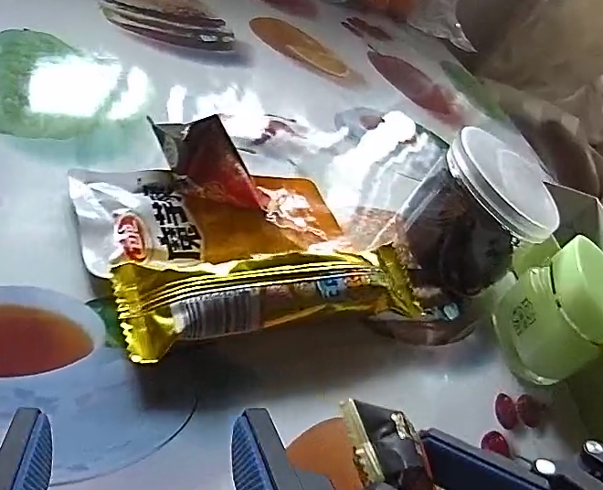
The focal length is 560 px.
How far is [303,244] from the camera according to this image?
242 mm

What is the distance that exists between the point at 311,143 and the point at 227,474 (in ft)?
0.646

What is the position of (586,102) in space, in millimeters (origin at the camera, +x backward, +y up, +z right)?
(-785, 219, 460)

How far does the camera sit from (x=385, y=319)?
247 mm

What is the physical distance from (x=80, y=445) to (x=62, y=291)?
0.054m

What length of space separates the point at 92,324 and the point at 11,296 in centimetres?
2.8

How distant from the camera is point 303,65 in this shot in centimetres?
38.1

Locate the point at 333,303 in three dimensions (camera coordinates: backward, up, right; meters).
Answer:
(-0.209, -0.021, 0.012)

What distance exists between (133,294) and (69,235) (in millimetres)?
37

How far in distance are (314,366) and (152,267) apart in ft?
0.237

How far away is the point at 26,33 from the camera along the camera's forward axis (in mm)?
258

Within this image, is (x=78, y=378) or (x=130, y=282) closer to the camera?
(x=78, y=378)

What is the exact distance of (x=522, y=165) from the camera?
0.298 m

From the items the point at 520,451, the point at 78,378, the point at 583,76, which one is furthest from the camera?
the point at 583,76

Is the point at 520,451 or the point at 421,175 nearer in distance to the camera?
the point at 520,451

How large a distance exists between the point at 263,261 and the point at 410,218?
0.127 meters

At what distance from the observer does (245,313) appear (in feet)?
0.602

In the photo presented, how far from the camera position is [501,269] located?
11.40 inches

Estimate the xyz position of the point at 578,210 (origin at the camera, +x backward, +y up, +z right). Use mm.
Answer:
(-428, 31, 234)

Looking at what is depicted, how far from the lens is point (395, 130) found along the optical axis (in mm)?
382

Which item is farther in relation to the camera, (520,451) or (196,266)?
(520,451)

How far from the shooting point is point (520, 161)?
0.300 metres

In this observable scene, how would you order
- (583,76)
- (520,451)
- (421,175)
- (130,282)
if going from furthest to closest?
(583,76) → (421,175) → (520,451) → (130,282)
